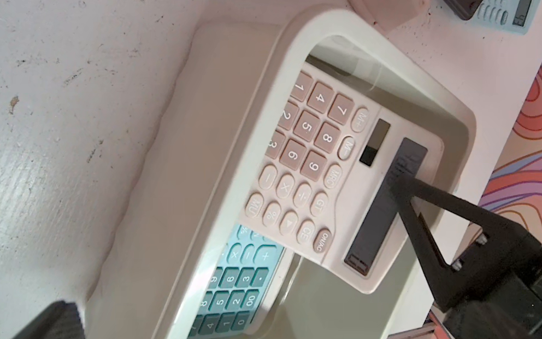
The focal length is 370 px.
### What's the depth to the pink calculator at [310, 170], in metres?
I'd estimate 0.26 metres.

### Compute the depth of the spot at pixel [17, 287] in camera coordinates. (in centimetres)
The spot at pixel [17, 287] sits about 28 centimetres away.

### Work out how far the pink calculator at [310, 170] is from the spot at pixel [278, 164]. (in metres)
0.02 metres or so.

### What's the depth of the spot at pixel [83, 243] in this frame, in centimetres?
It's about 29 centimetres away.

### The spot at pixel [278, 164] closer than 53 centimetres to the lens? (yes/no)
yes

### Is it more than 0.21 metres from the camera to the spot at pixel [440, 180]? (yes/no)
yes

